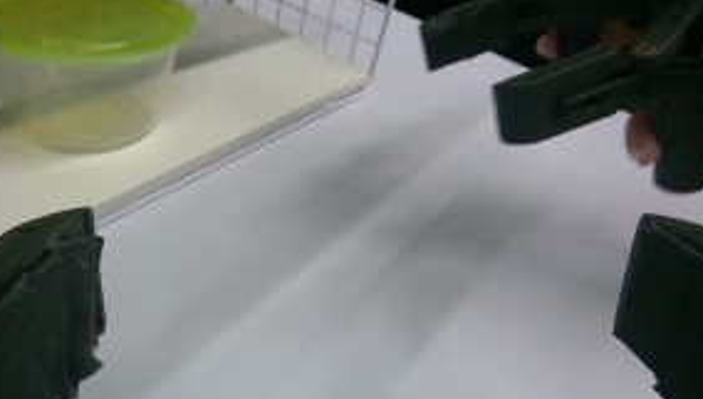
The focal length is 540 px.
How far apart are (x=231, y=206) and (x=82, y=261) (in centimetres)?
21.0

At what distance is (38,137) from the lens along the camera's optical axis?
0.26m

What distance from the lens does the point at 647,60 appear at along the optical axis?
0.18m

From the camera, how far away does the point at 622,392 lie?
0.26 m

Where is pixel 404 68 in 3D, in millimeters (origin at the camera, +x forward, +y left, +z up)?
(484, -46, 116)

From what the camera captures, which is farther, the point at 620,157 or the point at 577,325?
the point at 620,157

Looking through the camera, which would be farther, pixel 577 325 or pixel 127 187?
pixel 577 325

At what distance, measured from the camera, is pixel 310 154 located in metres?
0.34

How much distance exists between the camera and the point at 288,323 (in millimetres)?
235

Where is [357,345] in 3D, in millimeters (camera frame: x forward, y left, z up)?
(236, -2, -64)

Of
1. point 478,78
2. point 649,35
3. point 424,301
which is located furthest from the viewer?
point 478,78

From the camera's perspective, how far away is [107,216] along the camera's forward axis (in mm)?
250

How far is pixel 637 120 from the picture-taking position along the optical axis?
0.821 feet

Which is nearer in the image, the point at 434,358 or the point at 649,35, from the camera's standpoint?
the point at 649,35

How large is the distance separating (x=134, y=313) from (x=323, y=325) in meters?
0.08

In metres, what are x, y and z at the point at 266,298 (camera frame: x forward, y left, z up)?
(0.243, 0.039, -0.045)

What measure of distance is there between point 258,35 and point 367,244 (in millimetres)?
222

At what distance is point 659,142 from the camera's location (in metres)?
0.25

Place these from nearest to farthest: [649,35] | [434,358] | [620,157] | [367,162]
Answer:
[649,35] → [434,358] → [367,162] → [620,157]

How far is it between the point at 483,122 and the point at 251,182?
0.706 ft

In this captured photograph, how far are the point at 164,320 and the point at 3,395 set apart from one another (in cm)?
16.6

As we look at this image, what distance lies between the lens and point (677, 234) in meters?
0.08
